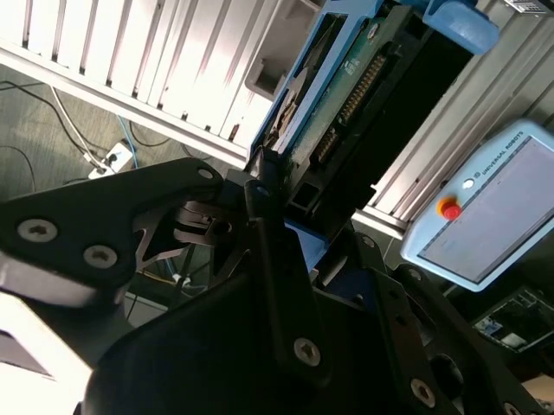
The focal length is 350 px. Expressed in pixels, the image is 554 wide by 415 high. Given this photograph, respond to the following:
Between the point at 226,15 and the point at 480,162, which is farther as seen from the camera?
the point at 480,162

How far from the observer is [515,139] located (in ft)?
1.694

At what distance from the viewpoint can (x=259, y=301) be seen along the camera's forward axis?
76mm

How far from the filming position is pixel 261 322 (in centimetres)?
7.2

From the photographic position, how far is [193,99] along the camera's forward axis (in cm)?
52.9

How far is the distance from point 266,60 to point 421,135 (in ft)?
0.904

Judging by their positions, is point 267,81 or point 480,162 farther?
point 480,162

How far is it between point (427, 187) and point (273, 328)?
1.977 ft

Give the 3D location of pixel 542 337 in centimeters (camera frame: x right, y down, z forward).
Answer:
(147.5, 72.9, 187.5)

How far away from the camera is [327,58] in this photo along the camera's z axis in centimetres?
14.1

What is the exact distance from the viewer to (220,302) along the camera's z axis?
0.074 metres

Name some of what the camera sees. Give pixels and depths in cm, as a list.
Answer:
- disk [346, 78]: 11.4 cm

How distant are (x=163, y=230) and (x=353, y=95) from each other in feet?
0.232

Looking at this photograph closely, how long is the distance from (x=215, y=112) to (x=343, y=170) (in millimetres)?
464

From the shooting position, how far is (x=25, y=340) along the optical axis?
65mm

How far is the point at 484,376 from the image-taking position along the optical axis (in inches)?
3.39

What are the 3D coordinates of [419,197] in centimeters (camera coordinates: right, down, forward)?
(25.8, -1.5, 61.4)
